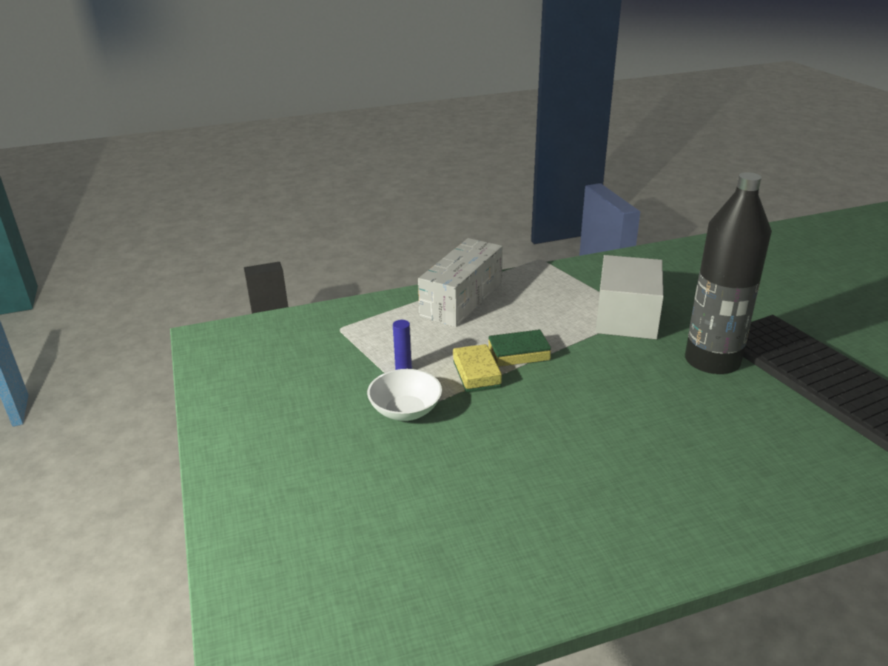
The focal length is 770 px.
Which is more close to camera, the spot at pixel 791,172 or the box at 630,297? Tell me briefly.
The box at 630,297 is nearer.
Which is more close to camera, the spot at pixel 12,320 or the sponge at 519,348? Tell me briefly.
The sponge at 519,348 is nearer.
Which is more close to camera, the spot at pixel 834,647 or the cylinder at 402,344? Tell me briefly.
The cylinder at 402,344 is nearer.
